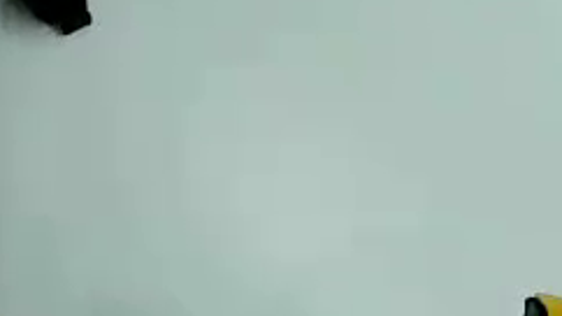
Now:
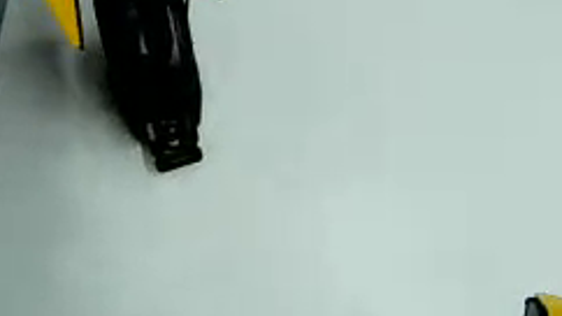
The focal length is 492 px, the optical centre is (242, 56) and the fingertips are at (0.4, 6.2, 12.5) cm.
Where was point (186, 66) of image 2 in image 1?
out of view
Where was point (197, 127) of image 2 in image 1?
[85, 5]
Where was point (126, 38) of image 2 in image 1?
out of view
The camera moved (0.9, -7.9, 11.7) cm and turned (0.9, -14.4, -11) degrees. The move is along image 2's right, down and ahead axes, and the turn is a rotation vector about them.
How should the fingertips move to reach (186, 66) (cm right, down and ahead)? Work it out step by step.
Same point in image 1: out of view, so can't triangulate
Depth by eye: about 24.0 cm
Right of the camera = (x - centre x) * depth / focal length = (186 - 242) * 24.0 / 492 = -2.7 cm
Down from the camera = (y - centre y) * depth / focal length = (66 - 56) * 24.0 / 492 = 0.5 cm
From the fingertips = (right, down, depth) - fingertips = (-2.7, 0.5, 24.0) - (0.4, 6.2, 12.5) = (-3.1, -5.7, 11.5) cm
Would the fingertips close on that exact spot? no
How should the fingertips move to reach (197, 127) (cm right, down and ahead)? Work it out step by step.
Same point in image 1: (85, 5)
Lens distortion: small
Corrected for the turn = (85, 5) rotated by (-0.9, 14.4, 11) degrees = (224, -1)
Shift in y = -1 - 127 = -128 px
Pixels from centre = -1 - 56 = -57 px
Depth = (focal length * move down - pixels from centre * move ahead) / shift = (492 * (-7.9) - (-57) * 11.7) / (-128) = (-3886.8 - (-666.9)) / (-128) = -3219.9 / (-128) = 25.2 cm
Right of the camera = (x - centre x) * depth / focal length = (197 - 242) * 25.2 / 492 = -2.3 cm
Down from the camera = (y - centre y) * depth / focal length = (127 - 56) * 25.2 / 492 = 3.6 cm
From the fingertips = (right, down, depth) - fingertips = (-2.3, 3.6, 25.2) - (0.4, 6.2, 12.5) = (-2.7, -2.6, 12.7) cm
Would the fingertips close on that exact spot? no
